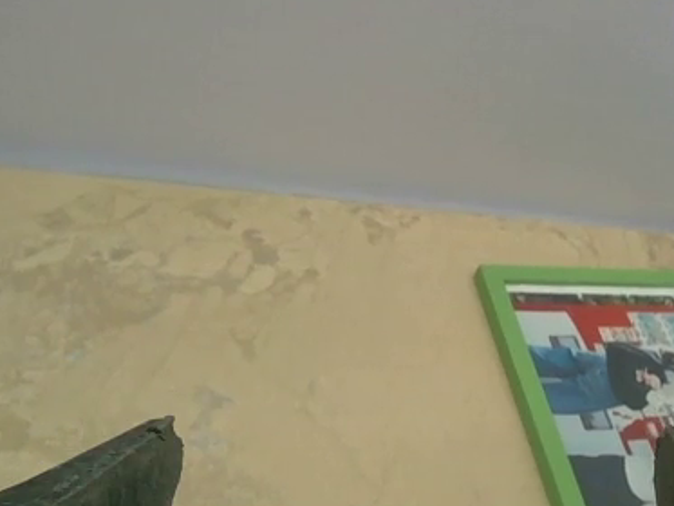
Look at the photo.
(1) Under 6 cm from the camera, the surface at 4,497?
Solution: no
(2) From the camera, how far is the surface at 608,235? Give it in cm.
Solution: It's about 89.2 cm away.
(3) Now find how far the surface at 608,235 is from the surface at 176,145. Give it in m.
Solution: Best guess: 0.491 m.
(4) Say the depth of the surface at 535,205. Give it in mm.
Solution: Around 882 mm.
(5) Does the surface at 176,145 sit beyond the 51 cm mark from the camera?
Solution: yes
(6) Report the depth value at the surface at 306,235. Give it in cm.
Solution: Its depth is about 78.6 cm.
